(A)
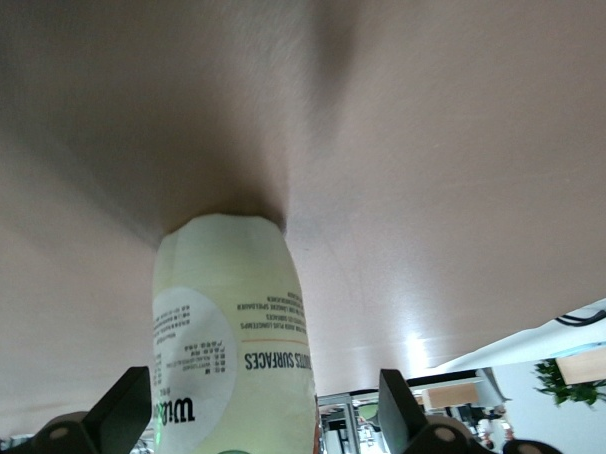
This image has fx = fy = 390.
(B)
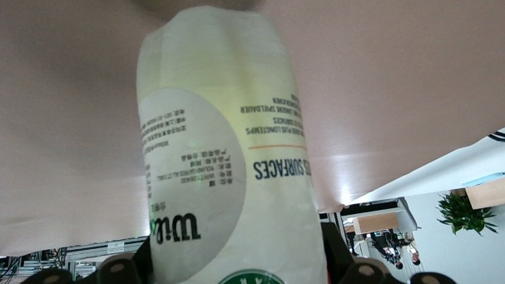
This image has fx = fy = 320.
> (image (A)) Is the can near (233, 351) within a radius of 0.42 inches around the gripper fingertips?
no
